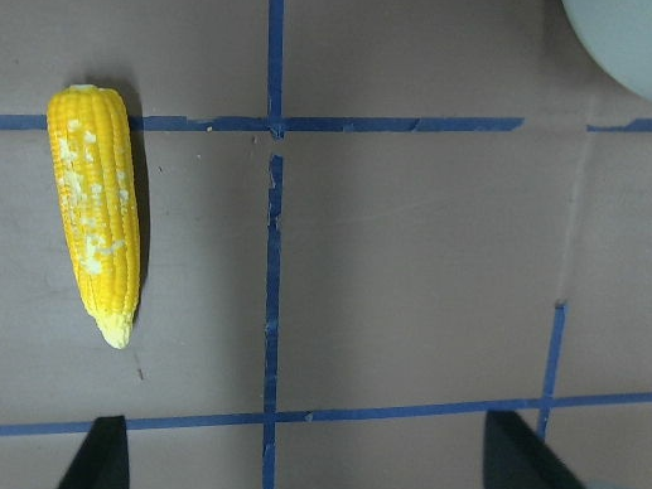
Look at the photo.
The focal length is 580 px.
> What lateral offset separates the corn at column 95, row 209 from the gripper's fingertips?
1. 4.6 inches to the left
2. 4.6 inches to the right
1. 4.6 inches to the left
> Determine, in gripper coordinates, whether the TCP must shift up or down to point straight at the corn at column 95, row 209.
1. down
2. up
2. up
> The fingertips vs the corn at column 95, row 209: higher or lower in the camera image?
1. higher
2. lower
2. lower
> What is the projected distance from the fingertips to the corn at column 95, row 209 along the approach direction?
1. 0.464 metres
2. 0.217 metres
2. 0.217 metres
